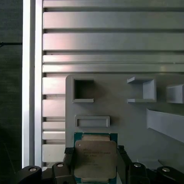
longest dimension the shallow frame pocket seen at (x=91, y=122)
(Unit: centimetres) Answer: The real-world length of the shallow frame pocket seen at (x=91, y=122) comes to approximately 5.5 cm.
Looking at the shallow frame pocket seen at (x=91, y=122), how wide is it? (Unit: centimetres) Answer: The breadth of the shallow frame pocket seen at (x=91, y=122) is about 1.9 cm.
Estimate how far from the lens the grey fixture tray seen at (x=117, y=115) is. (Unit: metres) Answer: Relative to the camera, the grey fixture tray seen at (x=117, y=115) sits at a depth of 0.263 m.
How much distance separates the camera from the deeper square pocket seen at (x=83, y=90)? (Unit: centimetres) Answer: From the lens, the deeper square pocket seen at (x=83, y=90) is about 26.5 cm away.
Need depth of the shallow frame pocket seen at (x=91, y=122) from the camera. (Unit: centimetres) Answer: Measured from the camera, the shallow frame pocket seen at (x=91, y=122) is 25.4 cm away.
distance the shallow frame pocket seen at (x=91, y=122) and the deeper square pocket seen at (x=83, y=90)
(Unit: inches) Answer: Taking depth into account, the shallow frame pocket seen at (x=91, y=122) and the deeper square pocket seen at (x=83, y=90) are 2.2 in apart.
